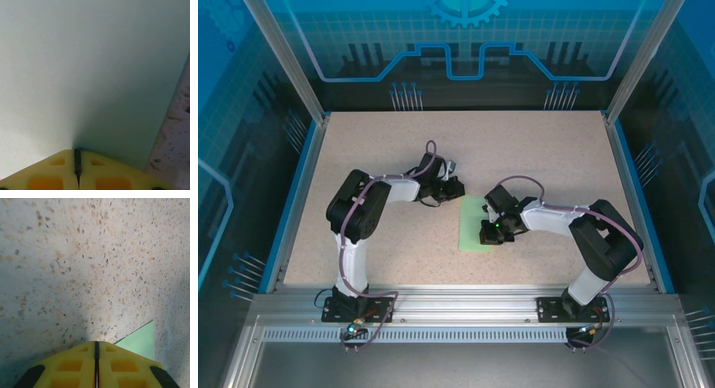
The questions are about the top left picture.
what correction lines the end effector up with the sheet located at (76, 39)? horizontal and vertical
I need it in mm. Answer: Left: 2 mm and up: 50 mm.
